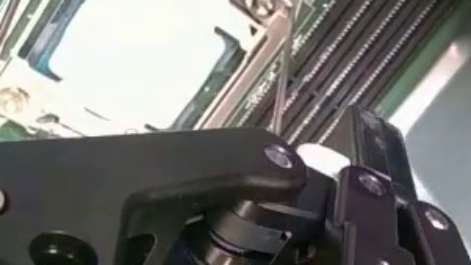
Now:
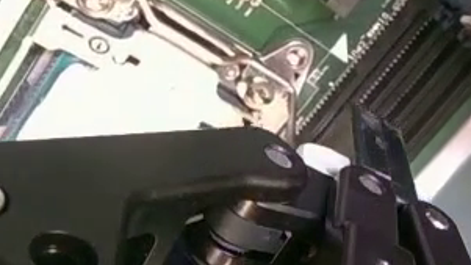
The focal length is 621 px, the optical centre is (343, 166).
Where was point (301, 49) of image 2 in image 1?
out of view
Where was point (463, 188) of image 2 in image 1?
[445, 106]
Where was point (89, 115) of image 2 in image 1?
[124, 15]
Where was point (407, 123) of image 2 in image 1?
[393, 46]
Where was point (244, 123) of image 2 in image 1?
[251, 32]
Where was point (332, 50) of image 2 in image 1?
out of view
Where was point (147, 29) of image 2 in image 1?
out of view
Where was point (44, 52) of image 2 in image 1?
out of view
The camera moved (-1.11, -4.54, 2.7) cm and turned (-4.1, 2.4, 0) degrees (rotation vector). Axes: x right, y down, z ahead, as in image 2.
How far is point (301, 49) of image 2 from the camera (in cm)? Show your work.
In image 1: out of view, so can't triangulate
Depth by eye ≈ 16.5 cm
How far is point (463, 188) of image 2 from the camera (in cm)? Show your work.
In image 1: (445, 106)
Lens distortion: small
Without the rotation = (445, 106) rotated by (4.1, -2.4, 0) degrees = (419, 61)
Parallax in y = 61 - 188 = -127 px
Pixels from centre = 61 - 166 = -105 px
Depth = (focal length · move down - pixels from centre · move ahead) / parallax = (621 · (-4.54) - (-105) · 2.7) / (-127) = (-2819.34 - (-283.5)) / (-127) = -2535.84 / (-127) = 20.0 cm
